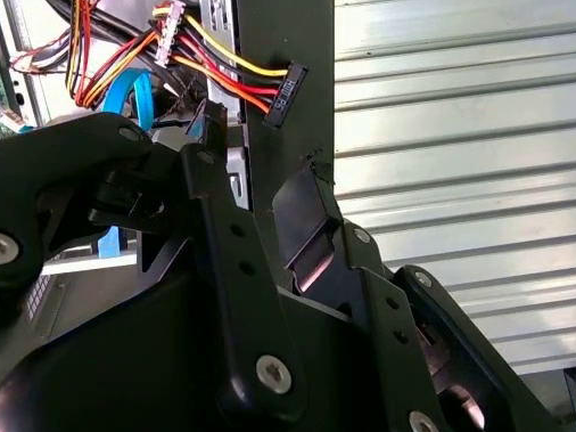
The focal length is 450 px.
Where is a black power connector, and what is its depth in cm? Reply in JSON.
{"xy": [281, 100], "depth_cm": 16.5}
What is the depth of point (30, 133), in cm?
9.1
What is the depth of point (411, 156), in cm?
39.7
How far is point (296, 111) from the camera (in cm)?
18.4
